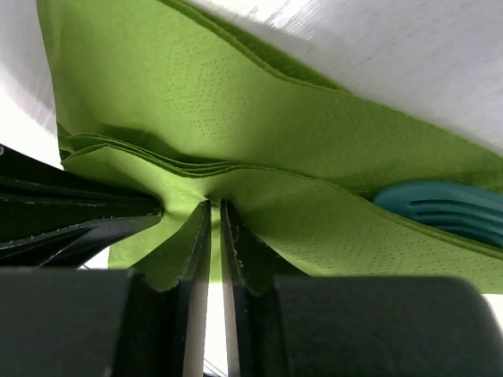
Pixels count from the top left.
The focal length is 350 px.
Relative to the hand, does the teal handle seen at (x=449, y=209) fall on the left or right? Right
